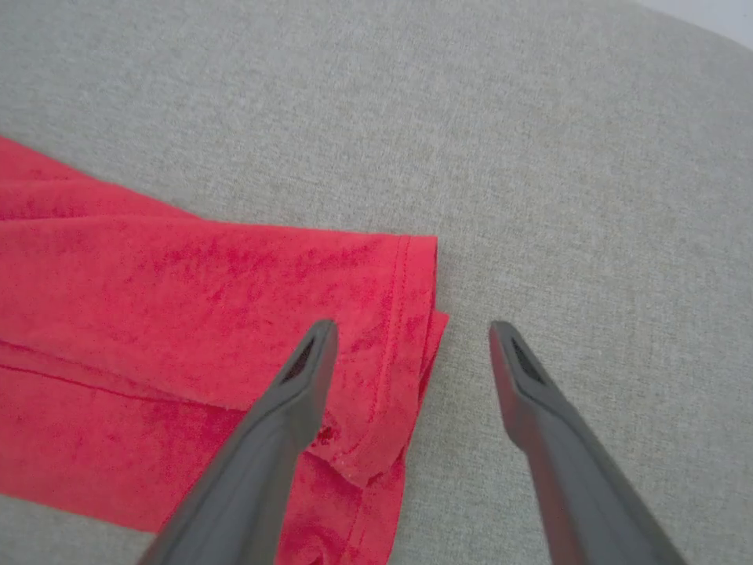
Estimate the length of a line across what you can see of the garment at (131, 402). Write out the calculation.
Real span ≈ 12.7 cm
Endpoints: (102, 518), (182, 211)
Apparent span = √((182 − 102)² + (518 − 211)²) = 317 px
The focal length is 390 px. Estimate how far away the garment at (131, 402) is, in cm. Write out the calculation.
Depth = focal length × real span ÷ apparent span = 390 × 12.7 ÷ 317 = 15.6 cm
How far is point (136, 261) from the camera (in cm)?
16.1
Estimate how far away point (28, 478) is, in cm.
14.3
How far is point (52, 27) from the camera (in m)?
0.217
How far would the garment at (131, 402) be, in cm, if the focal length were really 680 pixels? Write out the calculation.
Depth = focal length × real span ÷ apparent span = 680 × 12.7 ÷ 317 = 27.2 cm
